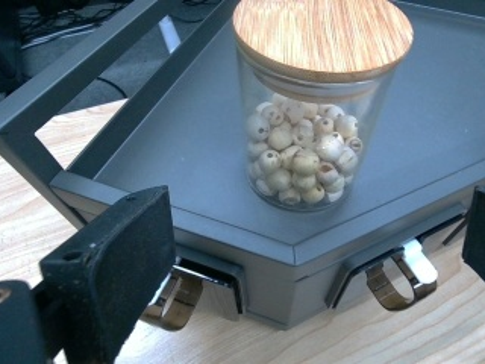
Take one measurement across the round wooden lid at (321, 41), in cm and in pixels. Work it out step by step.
Actual size ≈ 5.5 cm
Endpoints: (238, 41), (411, 41)
Size in pixels = 411 - 238 = 173 px
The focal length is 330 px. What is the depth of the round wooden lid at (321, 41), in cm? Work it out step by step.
Distance from the camera = focal length * actual size / size in pixels = 330 * 5.5 / 173 = 10.5 cm
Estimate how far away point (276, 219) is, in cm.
15.4
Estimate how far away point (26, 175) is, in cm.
13.3
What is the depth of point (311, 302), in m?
0.18
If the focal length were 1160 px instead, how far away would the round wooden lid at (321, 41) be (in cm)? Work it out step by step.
Distance from the camera = focal length * actual size / size in pixels = 1160 * 5.5 / 173 = 36.9 cm
